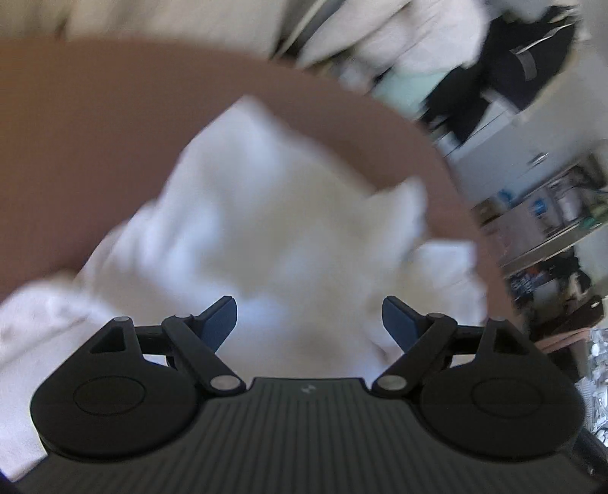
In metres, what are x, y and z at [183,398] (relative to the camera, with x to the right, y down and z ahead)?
(-0.029, 0.036, 0.054)

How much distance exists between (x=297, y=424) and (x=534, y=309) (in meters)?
3.055

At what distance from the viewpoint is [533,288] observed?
2137 millimetres

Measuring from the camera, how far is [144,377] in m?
0.057

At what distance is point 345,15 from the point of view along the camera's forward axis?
65.3 cm

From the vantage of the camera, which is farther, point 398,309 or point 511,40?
point 511,40

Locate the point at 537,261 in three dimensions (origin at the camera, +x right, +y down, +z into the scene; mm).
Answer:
(2153, 207, 2060)

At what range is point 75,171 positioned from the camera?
0.148 metres

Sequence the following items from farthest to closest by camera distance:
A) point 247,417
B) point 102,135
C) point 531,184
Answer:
point 531,184
point 102,135
point 247,417

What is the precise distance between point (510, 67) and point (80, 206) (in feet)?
4.598

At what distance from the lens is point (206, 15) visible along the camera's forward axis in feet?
1.341

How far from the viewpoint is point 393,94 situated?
1.001 m

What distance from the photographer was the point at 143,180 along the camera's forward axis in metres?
0.178

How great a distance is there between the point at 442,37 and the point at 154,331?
1113 mm

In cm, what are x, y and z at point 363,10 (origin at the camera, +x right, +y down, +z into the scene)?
(15.8, -66.8, 62.3)

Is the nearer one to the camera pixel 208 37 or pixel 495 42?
pixel 208 37

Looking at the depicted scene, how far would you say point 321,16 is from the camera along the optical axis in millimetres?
683

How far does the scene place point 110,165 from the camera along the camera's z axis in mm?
167

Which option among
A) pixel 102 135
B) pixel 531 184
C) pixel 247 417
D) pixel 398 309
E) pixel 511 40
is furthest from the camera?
pixel 531 184

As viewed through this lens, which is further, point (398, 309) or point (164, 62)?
point (164, 62)

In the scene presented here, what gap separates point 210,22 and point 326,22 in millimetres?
438

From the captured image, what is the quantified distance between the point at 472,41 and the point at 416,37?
9.02 inches

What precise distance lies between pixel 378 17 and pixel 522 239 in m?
2.528
